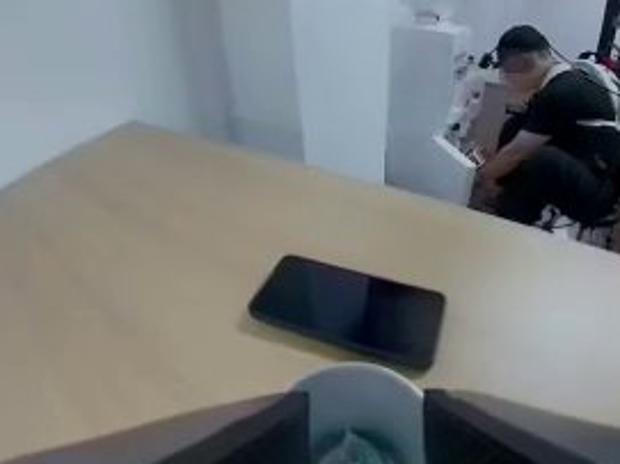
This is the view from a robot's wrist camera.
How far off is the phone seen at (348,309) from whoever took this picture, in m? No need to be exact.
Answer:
Approx. 0.29 m.
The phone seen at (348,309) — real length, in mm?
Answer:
Approx. 161 mm.
